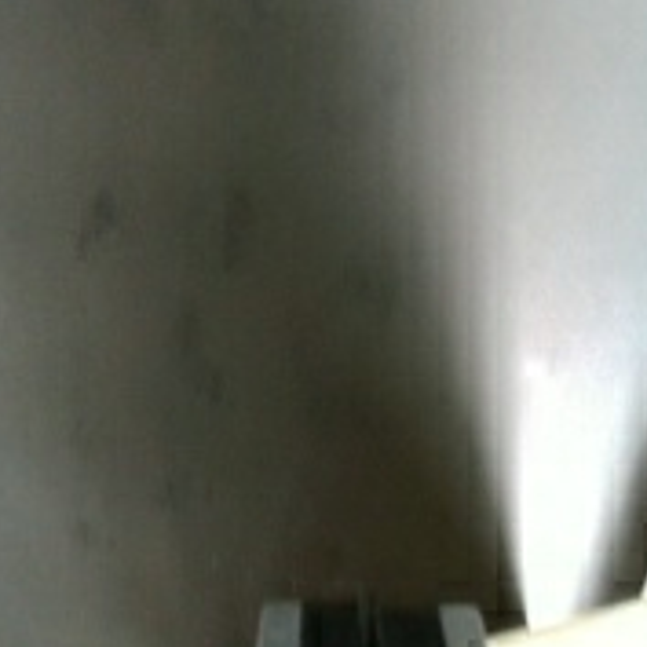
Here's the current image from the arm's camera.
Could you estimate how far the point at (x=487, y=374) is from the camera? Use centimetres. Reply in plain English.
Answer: Relative to the camera, the point at (x=487, y=374) sits at a depth of 18.1 cm.
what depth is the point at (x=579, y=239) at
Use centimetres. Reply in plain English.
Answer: In this image, the depth of the point at (x=579, y=239) is roughly 17.0 cm.
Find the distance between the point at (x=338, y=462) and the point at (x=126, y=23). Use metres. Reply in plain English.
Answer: The distance from the point at (x=338, y=462) to the point at (x=126, y=23) is 0.096 m.
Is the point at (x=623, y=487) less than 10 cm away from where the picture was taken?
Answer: No
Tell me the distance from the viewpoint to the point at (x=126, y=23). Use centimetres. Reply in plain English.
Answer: The point at (x=126, y=23) has a depth from the camera of 15.1 cm.
